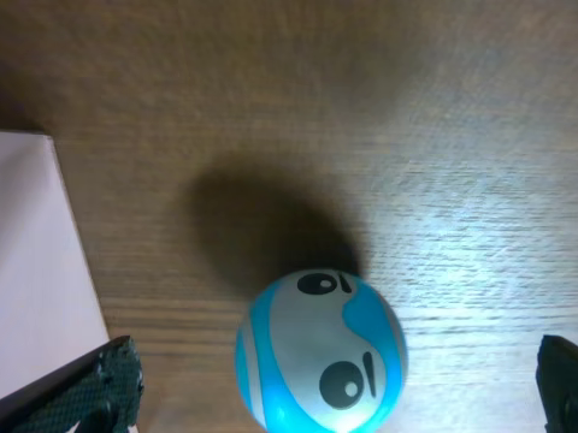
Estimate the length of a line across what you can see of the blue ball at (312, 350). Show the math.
Physical span ≈ 5.4 cm
Endpoints: (235, 352), (406, 349)
Span in pixels = sqrt((406 - 235)^2 + (352 - 349)^2) = 171 px
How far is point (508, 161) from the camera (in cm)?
13.3
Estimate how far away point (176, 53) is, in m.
0.110
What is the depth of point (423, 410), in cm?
21.3
